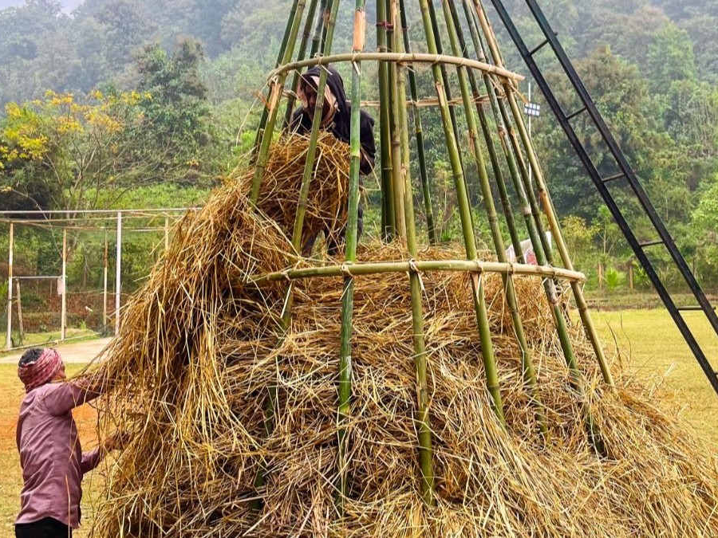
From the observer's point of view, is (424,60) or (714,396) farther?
(714,396)

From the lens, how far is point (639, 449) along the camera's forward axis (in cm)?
326

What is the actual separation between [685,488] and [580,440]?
496 millimetres

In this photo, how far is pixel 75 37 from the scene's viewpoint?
77504mm

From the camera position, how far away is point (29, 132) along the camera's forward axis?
1032 inches

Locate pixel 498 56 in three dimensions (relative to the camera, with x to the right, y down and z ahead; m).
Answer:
(0.60, -0.92, 3.72)

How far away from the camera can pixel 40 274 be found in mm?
28706

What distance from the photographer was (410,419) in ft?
9.30

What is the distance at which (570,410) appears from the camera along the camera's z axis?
324 centimetres

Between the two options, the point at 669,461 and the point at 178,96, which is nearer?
the point at 669,461

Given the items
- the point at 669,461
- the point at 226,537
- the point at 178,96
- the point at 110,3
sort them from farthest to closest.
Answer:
the point at 110,3 → the point at 178,96 → the point at 669,461 → the point at 226,537

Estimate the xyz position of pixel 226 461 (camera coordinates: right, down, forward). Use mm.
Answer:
(-448, 656, 2946)

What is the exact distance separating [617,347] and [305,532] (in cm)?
175

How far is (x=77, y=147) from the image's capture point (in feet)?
91.2

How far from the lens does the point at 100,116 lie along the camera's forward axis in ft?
91.2

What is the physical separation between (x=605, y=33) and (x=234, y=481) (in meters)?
69.1

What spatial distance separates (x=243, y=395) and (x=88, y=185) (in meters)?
26.9

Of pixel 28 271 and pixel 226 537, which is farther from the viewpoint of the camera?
pixel 28 271

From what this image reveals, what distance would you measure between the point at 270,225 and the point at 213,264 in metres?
0.26

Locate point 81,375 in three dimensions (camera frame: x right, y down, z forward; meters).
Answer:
(-1.08, 0.42, 3.42)

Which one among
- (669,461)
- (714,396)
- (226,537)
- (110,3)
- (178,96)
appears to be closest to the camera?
(226,537)

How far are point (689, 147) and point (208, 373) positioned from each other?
45.5 meters

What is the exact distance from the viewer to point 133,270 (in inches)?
929
